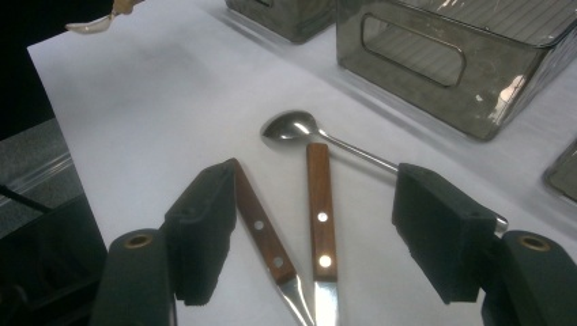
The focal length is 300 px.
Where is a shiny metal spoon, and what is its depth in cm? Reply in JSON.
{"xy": [293, 125], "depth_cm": 23.3}
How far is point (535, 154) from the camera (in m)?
0.199
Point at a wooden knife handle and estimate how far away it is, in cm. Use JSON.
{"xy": [317, 150], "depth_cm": 21.2}
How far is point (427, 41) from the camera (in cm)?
28.5
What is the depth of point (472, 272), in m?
0.069
